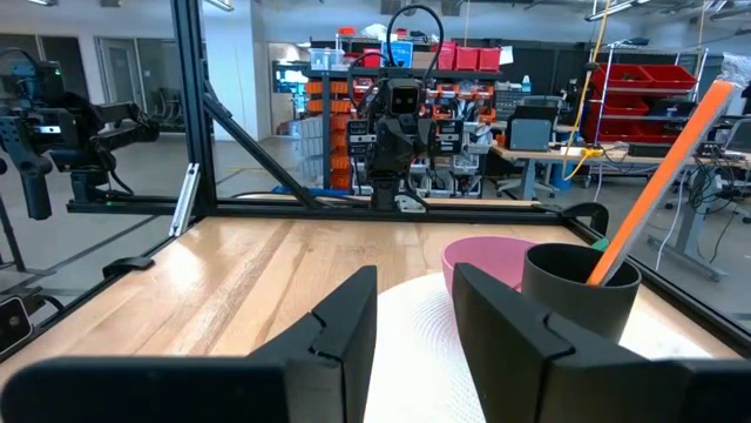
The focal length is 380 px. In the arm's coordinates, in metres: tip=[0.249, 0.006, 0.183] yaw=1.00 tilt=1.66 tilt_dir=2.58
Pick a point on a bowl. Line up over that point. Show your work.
Bowl: at (494, 253)
Where the gripper would land: below the image
Error right in the image ≈ 0.142 m
Error up in the image ≈ 0.357 m
Image right, in the arm's axes = (cos(yaw), sin(yaw)) = (cos(1.00), sin(1.00)) = (0.540, 0.841)
Image up, in the arm's axes = (-sin(yaw), cos(yaw)) = (-0.841, 0.540)
Move = error right * image right + error up * image up = 0.142 * (0.540, 0.841) + 0.357 * (-0.841, 0.540) = (-0.224, 0.312) m
New position = tip + move = (0.249, 0.006) + (-0.224, 0.312) = (0.025, 0.318) m
Length of the move = sqrt((-0.224)^2 + 0.312^2) = 0.384 m
Lined up before the move (within 0.02 m)? 0.384 >= 0.02, so no
